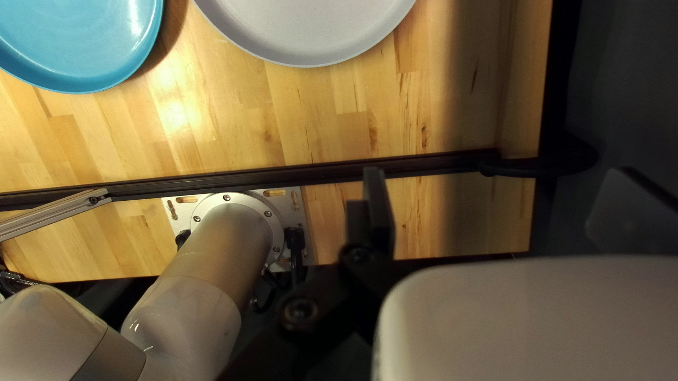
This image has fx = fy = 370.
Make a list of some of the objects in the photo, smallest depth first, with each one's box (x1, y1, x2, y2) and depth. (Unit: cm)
- light gray plate: [194, 0, 416, 67]; 39.0 cm
- blue plate: [0, 0, 163, 93]; 41.4 cm

